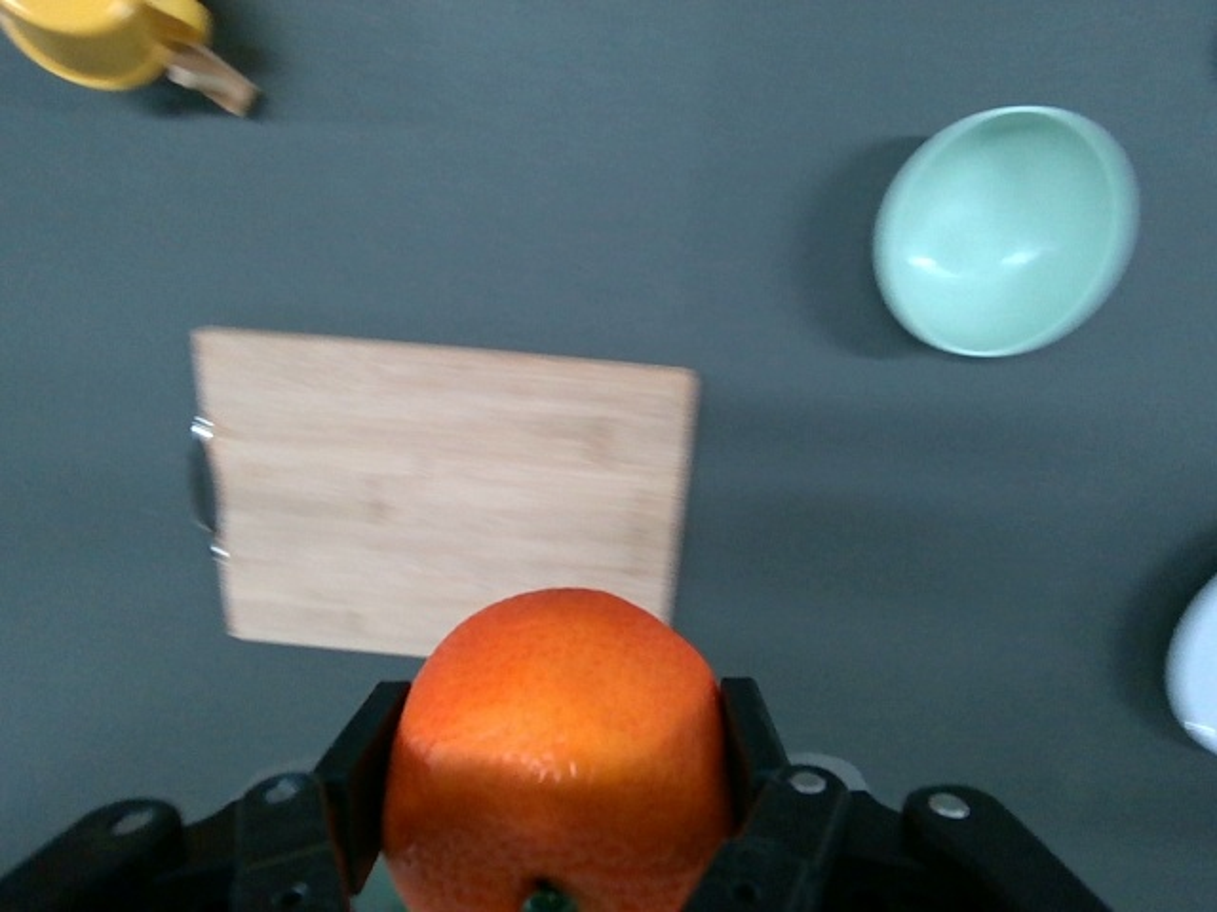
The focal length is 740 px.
If the image were mistakenly rotated a full 360 degrees, which side of centre would the yellow cup land on, right or left?

left

To pan the camera from the yellow cup toward the orange at (556, 764), which way should it turn, right or left?

right

From the point of view of a person staring straight into this camera, is the green bowl at (1008, 217) toward their left or right?

left

If only the right half of the picture were kept, would the green bowl at (1008, 217) be cropped out?

no

Would the yellow cup need a longer hook than the orange at (556, 764) to pull it in to the camera?

yes

